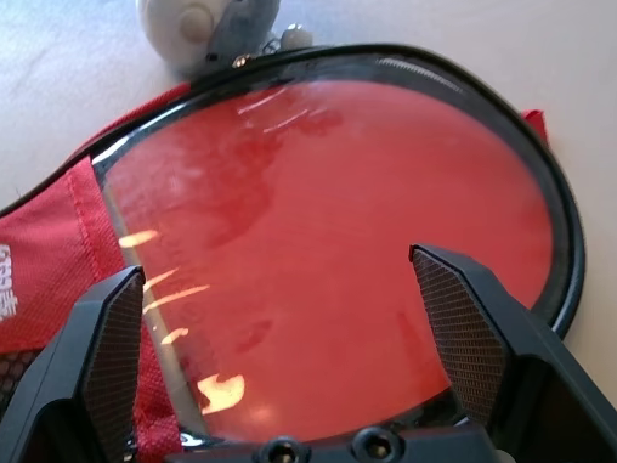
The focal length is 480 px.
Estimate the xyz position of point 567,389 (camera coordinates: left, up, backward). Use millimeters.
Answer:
(-42, -26, -78)

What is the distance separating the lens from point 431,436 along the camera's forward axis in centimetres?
6.5

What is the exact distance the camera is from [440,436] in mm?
66

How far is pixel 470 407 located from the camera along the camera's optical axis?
3.94 inches

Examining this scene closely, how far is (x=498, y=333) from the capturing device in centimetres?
9.0

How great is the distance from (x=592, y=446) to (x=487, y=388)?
0.022 m

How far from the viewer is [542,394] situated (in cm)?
8.4

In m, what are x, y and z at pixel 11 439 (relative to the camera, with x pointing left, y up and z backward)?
(0.046, -0.032, -0.068)

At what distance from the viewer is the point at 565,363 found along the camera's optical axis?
8.2 cm

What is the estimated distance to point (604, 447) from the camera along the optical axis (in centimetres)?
7.0

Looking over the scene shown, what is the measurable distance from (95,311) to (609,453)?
0.305 feet

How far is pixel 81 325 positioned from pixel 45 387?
0.017m

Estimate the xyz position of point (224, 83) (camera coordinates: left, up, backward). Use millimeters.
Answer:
(40, 70, -223)

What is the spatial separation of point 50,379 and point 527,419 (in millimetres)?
86

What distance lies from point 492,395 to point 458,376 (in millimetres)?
17

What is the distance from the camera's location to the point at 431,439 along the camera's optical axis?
0.213ft

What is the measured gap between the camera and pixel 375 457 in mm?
64
